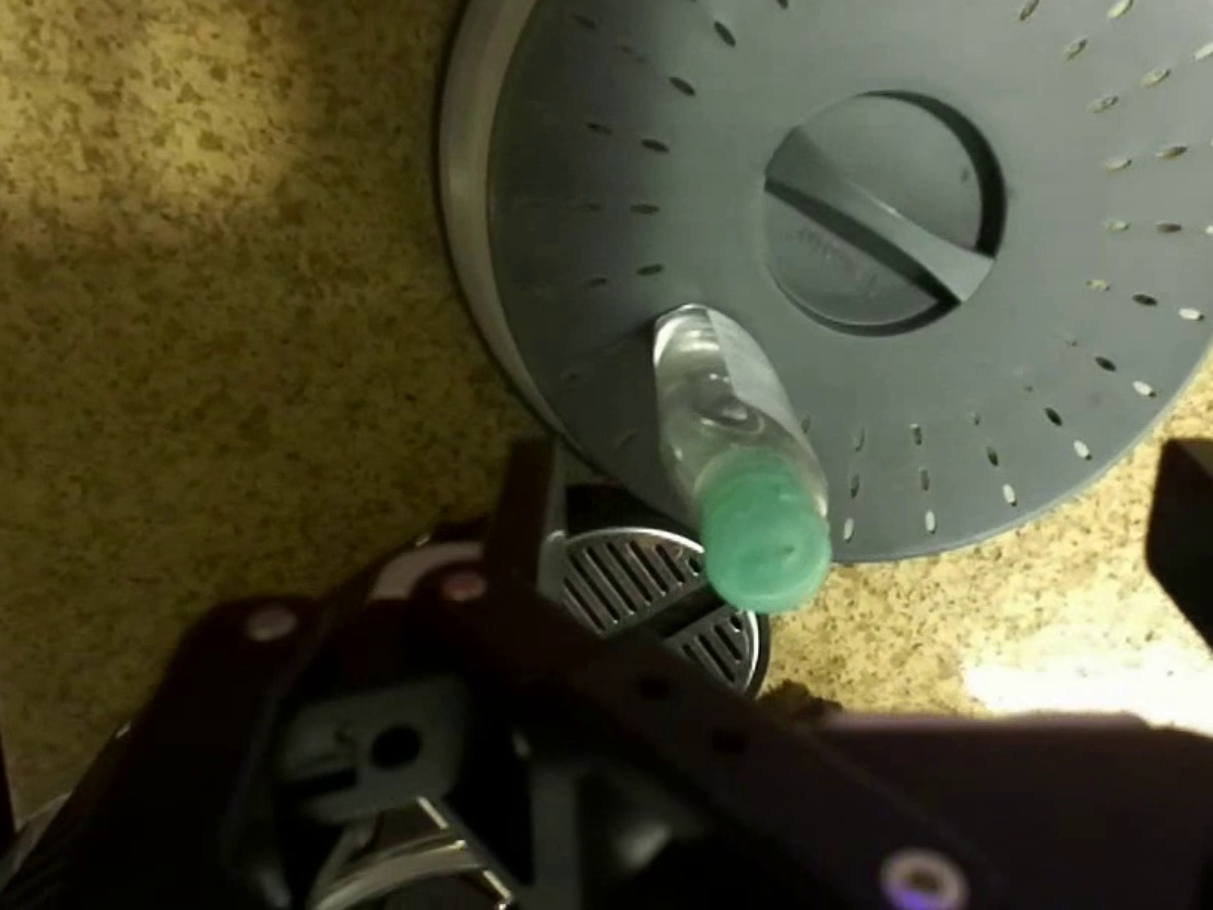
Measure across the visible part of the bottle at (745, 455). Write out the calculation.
Physical size ≈ 2.9 cm
Edge pixels: (670, 483), (803, 435)
Apparent size = sqrt((803 - 670)^2 + (483 - 435)^2) = 141 px
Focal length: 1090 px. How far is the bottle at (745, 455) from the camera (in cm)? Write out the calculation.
Depth = focal length * physical size / apparent size = 1090 * 2.9 / 141 = 22.4 cm
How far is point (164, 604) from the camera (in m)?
0.408
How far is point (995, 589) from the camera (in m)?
0.422
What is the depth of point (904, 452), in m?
0.313
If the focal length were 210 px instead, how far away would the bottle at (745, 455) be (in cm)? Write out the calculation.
Depth = focal length * physical size / apparent size = 210 * 2.9 / 141 = 4.3 cm
